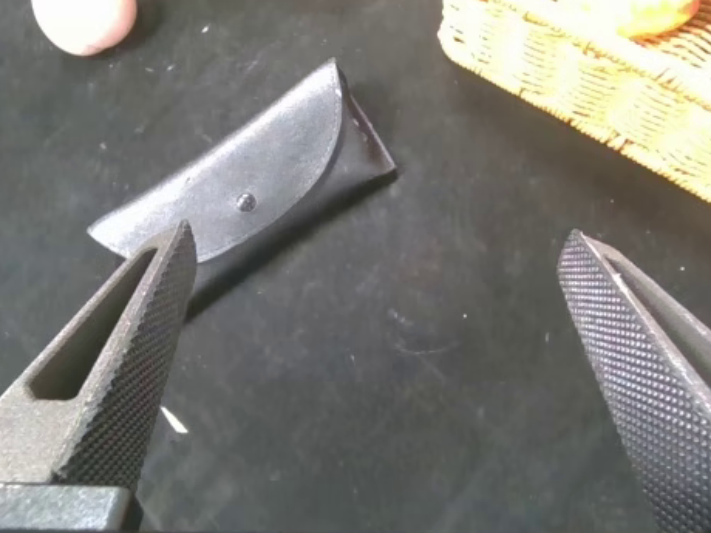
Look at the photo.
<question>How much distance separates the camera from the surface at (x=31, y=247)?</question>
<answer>32.7 cm</answer>
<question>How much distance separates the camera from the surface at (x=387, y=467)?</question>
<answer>24.6 cm</answer>
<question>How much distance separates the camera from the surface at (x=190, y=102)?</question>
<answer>33.4 cm</answer>
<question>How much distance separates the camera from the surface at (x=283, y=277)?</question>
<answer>28.3 cm</answer>
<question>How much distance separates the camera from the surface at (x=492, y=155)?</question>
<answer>28.3 cm</answer>
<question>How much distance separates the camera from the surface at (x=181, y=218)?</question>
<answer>26.7 cm</answer>
